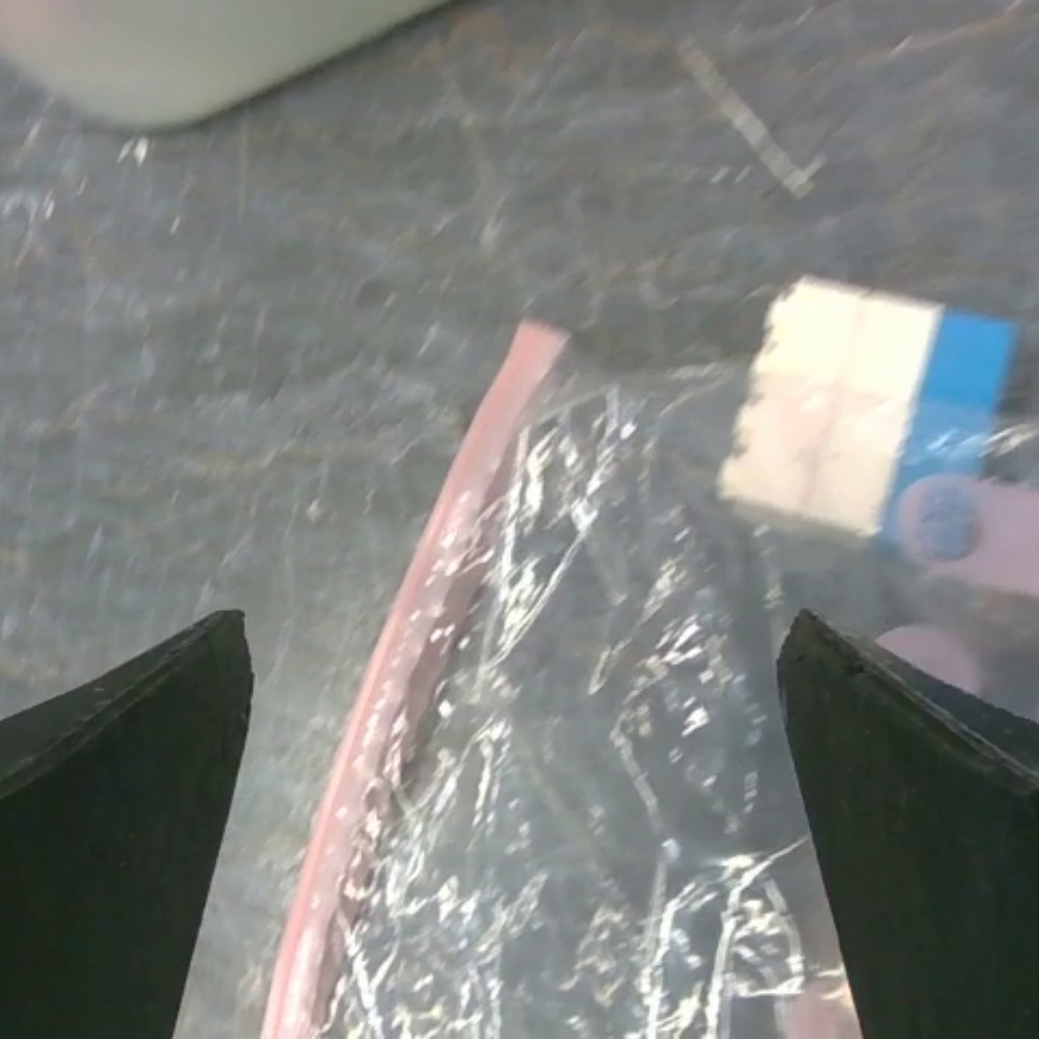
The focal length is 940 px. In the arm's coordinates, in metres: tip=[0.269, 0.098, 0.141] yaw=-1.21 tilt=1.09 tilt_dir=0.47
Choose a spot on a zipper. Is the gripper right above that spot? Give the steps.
Zipper: at (423, 652)
Going straight down, the gripper lands at: (613, 663)
Error right in the picture ≈ -0.059 m
Error up in the picture ≈ 0.004 m
Picture right, in the arm's axes = (cos(yaw), sin(yaw)) = (cos(-1.21), sin(-1.21)) = (0.353, -0.936)
Picture up, in the arm's axes = (-sin(yaw), cos(yaw)) = (0.936, 0.353)
Move = error right × picture right + error up × picture up = -0.059 × (0.353, -0.936) + 0.004 × (0.936, 0.353) = (-0.017, 0.057) m
Target = tip + move = (0.269, 0.098) + (-0.017, 0.057) = (0.252, 0.155) m
Distance to move = √((-0.017)² + 0.057²) = 0.059 m
Lined up (within 0.02 m)? 0.059 ≥ 0.02, so no
